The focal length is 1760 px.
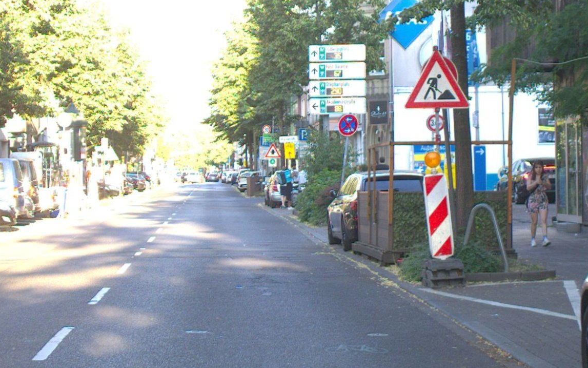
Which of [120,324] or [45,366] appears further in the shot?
[120,324]

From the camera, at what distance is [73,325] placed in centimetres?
1697

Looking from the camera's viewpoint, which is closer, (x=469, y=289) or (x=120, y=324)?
(x=120, y=324)

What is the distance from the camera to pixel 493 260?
2269 centimetres

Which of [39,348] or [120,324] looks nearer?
[39,348]

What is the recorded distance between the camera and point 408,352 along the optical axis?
1469 cm

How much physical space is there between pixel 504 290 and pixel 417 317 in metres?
3.34

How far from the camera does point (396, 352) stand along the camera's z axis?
14.7 meters

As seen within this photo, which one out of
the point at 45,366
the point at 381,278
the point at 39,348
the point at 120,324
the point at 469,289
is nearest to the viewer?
the point at 45,366

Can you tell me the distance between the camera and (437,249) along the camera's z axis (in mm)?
24089

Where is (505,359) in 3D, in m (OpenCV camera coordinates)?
(1.73, 1.42, 14.42)

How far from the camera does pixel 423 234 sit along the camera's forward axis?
26.8m

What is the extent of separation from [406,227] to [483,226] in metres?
2.59

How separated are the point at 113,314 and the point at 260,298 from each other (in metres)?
2.97

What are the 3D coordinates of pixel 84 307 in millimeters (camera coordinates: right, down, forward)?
(-2313, 1361, 19378)

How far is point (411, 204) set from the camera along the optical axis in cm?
2681

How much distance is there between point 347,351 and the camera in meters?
14.9

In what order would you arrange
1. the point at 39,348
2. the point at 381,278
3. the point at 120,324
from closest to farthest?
the point at 39,348, the point at 120,324, the point at 381,278

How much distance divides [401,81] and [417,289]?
48.5m

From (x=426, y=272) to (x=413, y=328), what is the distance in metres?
6.69

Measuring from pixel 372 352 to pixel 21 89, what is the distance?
4706cm

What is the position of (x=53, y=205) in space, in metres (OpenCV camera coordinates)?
(-7.56, 0.68, 54.94)

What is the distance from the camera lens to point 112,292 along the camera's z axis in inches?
869
